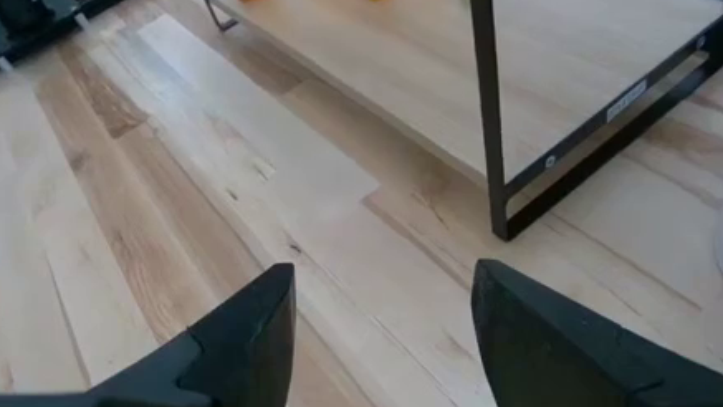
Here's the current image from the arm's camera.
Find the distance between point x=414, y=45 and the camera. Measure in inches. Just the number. 15.2
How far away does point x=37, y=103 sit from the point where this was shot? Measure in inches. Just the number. 22.3
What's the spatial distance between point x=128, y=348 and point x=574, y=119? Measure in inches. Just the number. 11.7
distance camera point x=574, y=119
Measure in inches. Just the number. 12.0
